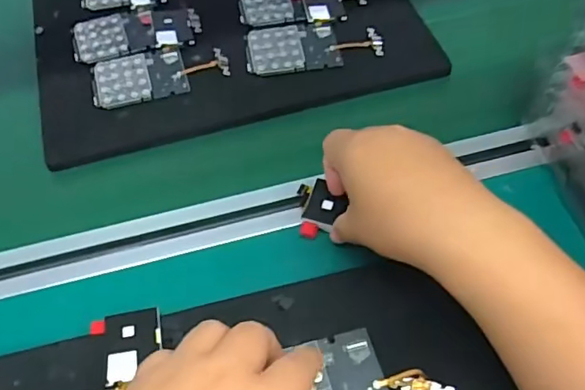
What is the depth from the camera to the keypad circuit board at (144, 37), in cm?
49.5
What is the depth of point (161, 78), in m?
0.463
